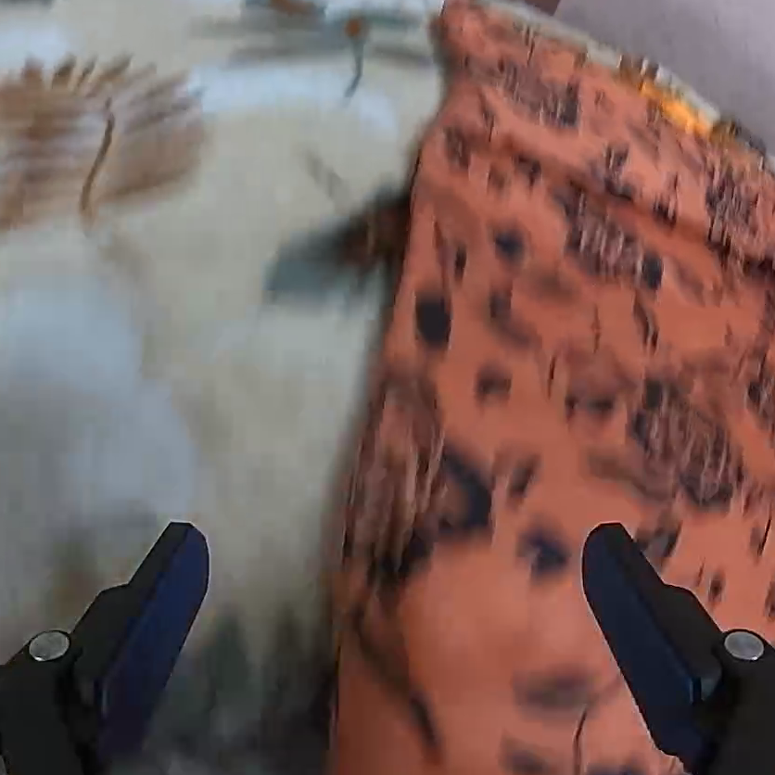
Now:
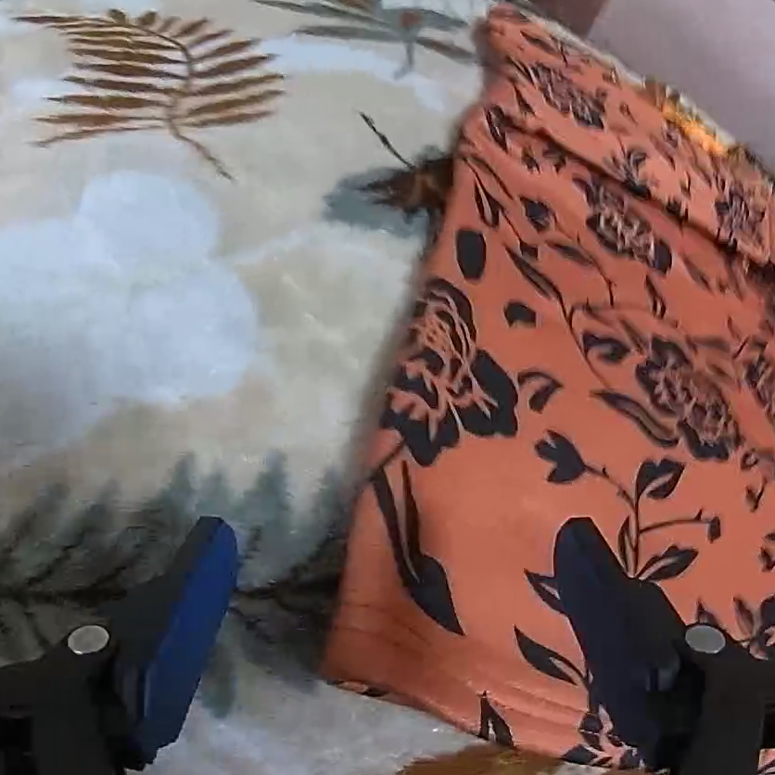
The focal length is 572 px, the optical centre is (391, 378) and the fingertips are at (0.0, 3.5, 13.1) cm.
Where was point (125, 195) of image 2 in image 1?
[38, 308]
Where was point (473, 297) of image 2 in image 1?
[438, 372]
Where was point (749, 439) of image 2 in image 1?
[752, 472]
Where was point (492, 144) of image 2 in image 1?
[453, 172]
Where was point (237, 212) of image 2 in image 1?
[164, 309]
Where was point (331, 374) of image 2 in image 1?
[281, 502]
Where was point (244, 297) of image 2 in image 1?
[176, 419]
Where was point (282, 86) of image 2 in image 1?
[214, 132]
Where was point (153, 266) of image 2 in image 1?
[73, 396]
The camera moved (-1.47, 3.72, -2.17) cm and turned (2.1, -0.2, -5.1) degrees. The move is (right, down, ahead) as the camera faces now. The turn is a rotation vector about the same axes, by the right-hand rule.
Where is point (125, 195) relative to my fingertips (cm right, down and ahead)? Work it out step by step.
Match in image 1: (38, 308)
Lens distortion: too large to triangulate
Estimated depth ≈ 17.3 cm
Right of the camera ≈ -9.1 cm
Down from the camera ≈ -6.3 cm
Offset = (right, down, depth) - fingertips = (-9.1, -6.3, 17.3) - (0.0, 3.5, 13.1) = (-9.1, -9.8, 4.2) cm
Between the fingers? no
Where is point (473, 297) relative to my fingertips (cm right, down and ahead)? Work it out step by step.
Match in image 1: (438, 372)
Lens distortion: small
Corrected for the turn = (438, 372) rotated by (-2.1, 0.2, 5.1) degrees = (439, 397)
Shift in y = 397 - 297 = 100 px
Pixels from centre = 397 - 378 = 19 px
Depth = (focal length * move down - pixels from centre * move ahead) / shift = (572 * 3.72 - 19 * (-2.17)) / 100 = (2127.84 - (-41.23)) / 100 = 2169.07 / 100 = 21.7 cm
Right of the camera = (x - centre x) * depth / focal length = (473 - 391) * 21.7 / 572 = 3.1 cm
Down from the camera = (y - centre y) * depth / focal length = (297 - 378) * 21.7 / 572 = -3.1 cm
Offset = (right, down, depth) - fingertips = (3.1, -3.1, 21.7) - (0.0, 3.5, 13.1) = (3.1, -6.6, 8.6) cm
Between the fingers? no
